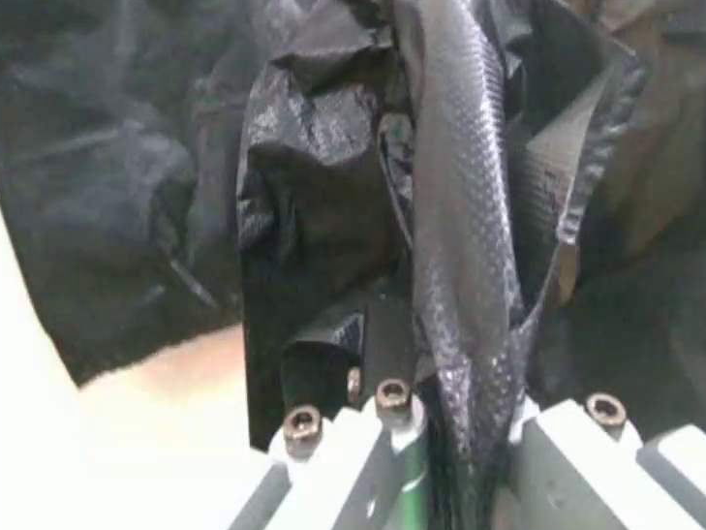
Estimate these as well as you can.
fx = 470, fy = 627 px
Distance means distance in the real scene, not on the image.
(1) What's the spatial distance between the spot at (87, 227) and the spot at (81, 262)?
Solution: 1.8 centimeters
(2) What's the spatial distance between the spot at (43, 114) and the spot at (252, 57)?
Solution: 13.0 centimeters
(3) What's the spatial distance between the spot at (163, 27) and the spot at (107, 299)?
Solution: 14.2 centimeters
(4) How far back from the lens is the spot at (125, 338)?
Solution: 34.8 centimeters
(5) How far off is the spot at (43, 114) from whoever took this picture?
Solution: 29.1 centimeters
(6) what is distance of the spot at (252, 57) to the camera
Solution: 33.9 centimeters
